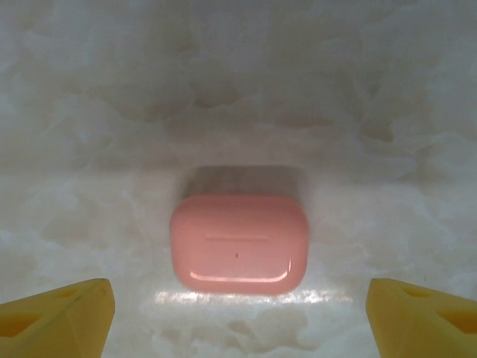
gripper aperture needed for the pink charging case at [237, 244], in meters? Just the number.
0.057
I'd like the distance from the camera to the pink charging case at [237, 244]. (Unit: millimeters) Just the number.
120
